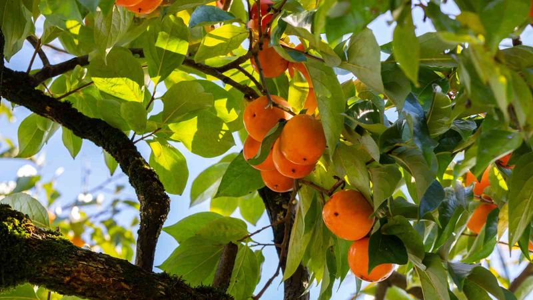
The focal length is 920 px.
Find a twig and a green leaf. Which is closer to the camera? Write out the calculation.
Twig: pixel (74, 91), depth ~ 161.8 cm
Green leaf: pixel (328, 101), depth ~ 121.3 cm
Depths: 121.3 < 161.8
Closer: green leaf
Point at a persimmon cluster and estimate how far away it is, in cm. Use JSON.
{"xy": [286, 146], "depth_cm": 125.4}
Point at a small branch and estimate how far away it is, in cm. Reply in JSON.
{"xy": [225, 267], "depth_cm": 147.7}
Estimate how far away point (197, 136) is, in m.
1.57
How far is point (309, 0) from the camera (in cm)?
146.7
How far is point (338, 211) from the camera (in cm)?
127.7
